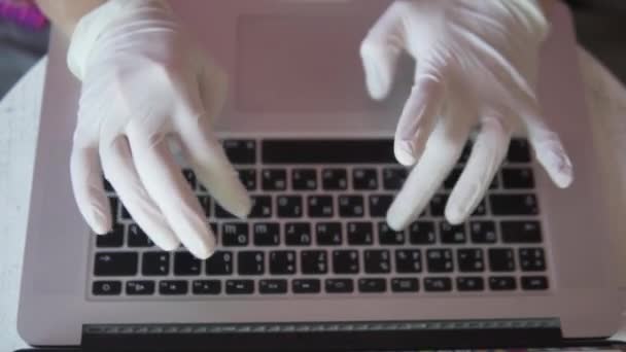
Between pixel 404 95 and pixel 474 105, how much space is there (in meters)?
0.08

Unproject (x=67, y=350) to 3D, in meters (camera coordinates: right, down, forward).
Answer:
(-0.17, 0.12, 0.48)

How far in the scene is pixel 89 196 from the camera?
1.44 ft

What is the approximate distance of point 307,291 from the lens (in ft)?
1.61

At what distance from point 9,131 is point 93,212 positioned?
0.17m

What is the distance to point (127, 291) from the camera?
0.48 meters

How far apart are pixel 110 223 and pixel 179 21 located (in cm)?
15

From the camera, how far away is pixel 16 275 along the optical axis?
53cm

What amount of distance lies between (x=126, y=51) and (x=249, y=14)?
0.13 metres

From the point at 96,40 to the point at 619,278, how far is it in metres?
0.42

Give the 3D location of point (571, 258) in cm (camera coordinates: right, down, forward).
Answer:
(19, 6, 51)

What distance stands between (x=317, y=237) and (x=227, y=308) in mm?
80

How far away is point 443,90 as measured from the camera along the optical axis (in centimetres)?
47

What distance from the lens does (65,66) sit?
0.54m

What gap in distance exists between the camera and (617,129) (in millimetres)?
585

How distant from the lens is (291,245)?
1.63 feet

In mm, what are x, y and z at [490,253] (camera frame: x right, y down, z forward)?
(126, 55, 504)

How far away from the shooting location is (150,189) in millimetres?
439
